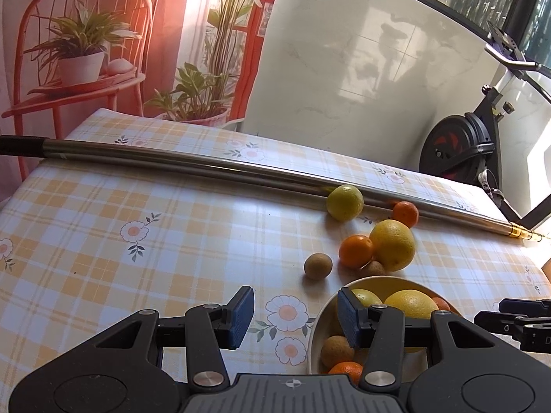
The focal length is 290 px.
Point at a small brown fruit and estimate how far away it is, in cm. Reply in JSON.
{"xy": [317, 266], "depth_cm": 28.9}
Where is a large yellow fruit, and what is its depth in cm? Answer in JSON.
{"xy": [393, 241], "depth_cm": 30.8}
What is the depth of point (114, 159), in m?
0.332
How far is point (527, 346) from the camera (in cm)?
16.1
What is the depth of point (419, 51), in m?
1.208
